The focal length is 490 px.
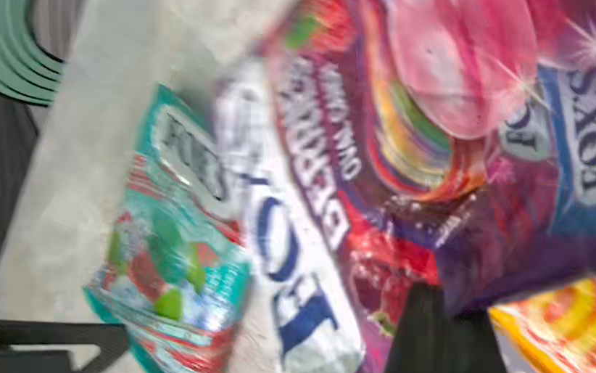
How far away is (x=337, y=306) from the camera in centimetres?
13.6

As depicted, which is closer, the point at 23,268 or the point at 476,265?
the point at 476,265

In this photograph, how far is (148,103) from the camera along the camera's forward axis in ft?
1.278

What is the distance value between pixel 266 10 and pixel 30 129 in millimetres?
369

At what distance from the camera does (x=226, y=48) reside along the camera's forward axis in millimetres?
334

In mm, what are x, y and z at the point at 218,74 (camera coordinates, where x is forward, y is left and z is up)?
(338, 50, 70)

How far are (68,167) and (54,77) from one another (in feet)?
0.470

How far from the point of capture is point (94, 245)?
430 millimetres

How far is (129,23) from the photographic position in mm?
414

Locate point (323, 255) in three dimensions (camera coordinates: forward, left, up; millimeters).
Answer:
(139, -8, -17)

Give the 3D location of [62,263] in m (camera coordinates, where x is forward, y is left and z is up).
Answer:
(0.463, 0.177, -0.051)

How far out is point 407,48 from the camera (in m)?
0.124

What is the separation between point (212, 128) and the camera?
1.118 ft

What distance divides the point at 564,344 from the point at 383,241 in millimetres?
78

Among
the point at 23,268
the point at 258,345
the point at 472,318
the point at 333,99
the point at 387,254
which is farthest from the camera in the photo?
the point at 23,268

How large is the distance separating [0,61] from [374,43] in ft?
1.655

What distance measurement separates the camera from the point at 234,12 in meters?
0.330

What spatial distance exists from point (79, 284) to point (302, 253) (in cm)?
34.0

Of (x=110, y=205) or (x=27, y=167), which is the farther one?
(x=27, y=167)

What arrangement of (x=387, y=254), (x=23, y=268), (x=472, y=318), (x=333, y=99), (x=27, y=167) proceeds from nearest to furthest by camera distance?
(x=472, y=318) → (x=387, y=254) → (x=333, y=99) → (x=23, y=268) → (x=27, y=167)

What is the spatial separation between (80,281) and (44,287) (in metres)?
0.057

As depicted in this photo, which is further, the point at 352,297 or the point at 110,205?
the point at 110,205

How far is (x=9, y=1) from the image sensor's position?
51.2cm
